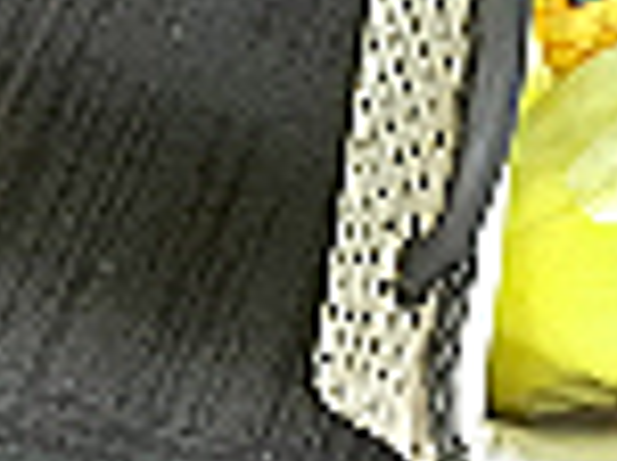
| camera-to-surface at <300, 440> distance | 0.407 meters |
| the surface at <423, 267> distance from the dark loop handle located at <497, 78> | 0.076 meters |
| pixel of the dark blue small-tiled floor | not in the image |
